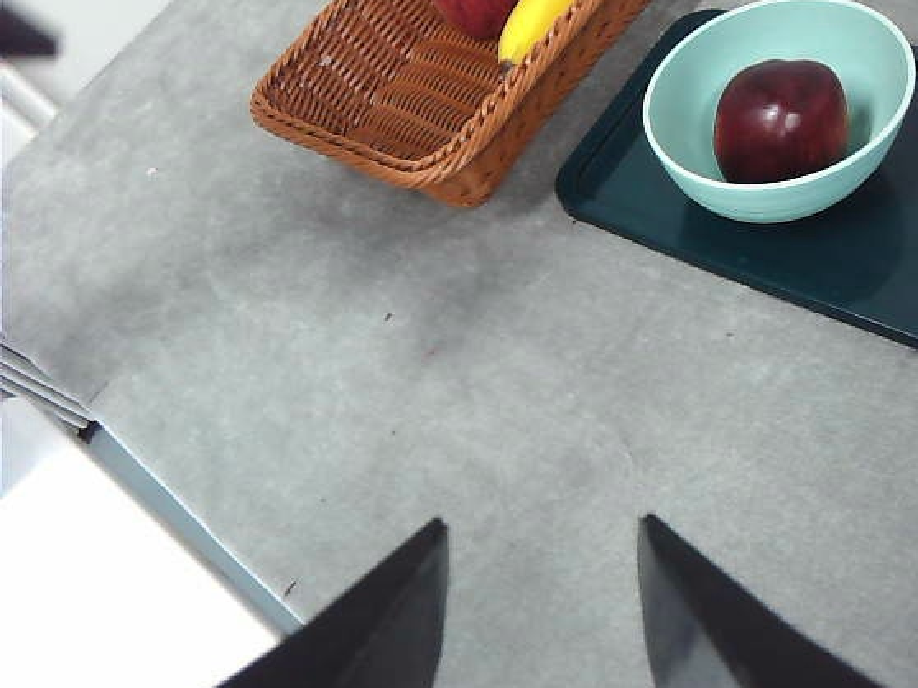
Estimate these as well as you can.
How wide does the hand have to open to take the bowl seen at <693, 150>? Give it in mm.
119 mm.
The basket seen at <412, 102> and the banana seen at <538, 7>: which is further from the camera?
The basket.
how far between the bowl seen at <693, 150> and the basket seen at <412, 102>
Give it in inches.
8.6 in.
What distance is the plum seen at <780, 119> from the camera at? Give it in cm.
33.3 cm.
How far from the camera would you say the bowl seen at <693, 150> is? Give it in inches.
15.2 in.
